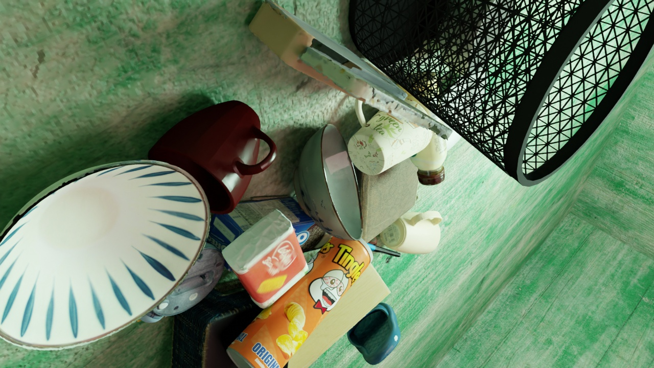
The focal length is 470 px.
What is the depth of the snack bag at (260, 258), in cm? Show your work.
Edges: (239, 279), (296, 235)
Actual size ≈ 8.1 cm
Size in the image = √((296 − 239)² + (279 − 235)²) = 72 px
Distance from the camera = focal length × actual size / size in the image = 470 × 8.1 / 72 = 52.9 cm
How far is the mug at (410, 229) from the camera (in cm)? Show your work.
Edges: (379, 234), (440, 234)
Actual size ≈ 11.7 cm
Size in the image = 440 − 379 = 61 px
Distance from the camera = focal length × actual size / size in the image = 470 × 11.7 / 61 = 90.1 cm
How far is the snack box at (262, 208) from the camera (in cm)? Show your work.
Edges: (208, 234), (328, 236)
Actual size ≈ 15.5 cm
Size in the image = √((328 − 208)² + (236 − 234)²) = 120 px
Distance from the camera = focal length × actual size / size in the image = 470 × 15.5 / 120 = 60.7 cm
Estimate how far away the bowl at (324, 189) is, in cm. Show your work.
Edges: (329, 124), (342, 239)
Actual size ≈ 14.3 cm
Size in the image = √((342 − 329)² + (239 − 124)²) = 116 px
Distance from the camera = focal length × actual size / size in the image = 470 × 14.3 / 116 = 57.9 cm
